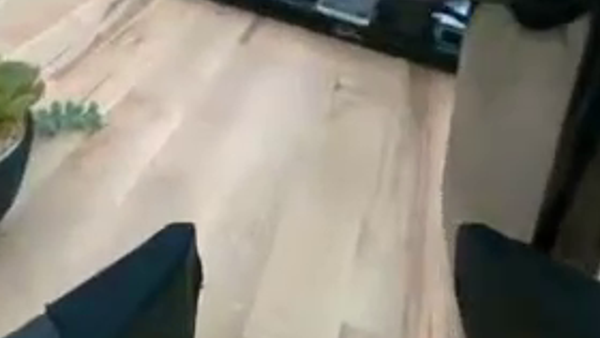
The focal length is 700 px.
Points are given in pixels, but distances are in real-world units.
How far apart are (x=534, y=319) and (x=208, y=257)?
11.70 inches

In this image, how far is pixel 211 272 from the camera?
0.359 meters

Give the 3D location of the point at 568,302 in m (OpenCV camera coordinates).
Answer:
(0.030, 0.015, 0.079)

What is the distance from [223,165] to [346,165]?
8.5 centimetres

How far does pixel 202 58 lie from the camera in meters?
0.549

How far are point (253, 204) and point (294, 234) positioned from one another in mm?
33

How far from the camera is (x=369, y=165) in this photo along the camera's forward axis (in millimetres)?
476

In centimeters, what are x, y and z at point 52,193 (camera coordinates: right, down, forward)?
(-13.8, 1.4, 38.1)

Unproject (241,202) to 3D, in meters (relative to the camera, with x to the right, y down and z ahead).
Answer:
(-0.036, 0.020, 0.413)

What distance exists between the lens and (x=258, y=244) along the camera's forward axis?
384mm

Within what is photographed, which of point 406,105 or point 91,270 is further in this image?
point 406,105

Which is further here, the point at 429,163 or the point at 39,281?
the point at 429,163

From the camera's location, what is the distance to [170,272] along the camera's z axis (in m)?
0.085

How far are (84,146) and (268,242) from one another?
0.432 feet

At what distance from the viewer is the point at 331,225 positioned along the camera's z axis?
1.355ft

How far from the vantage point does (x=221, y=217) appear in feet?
1.300

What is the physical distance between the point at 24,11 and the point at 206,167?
23.4cm

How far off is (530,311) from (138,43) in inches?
19.72

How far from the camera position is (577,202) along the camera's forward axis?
0.108m

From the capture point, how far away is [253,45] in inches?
23.18

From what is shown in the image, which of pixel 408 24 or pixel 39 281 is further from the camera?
pixel 408 24
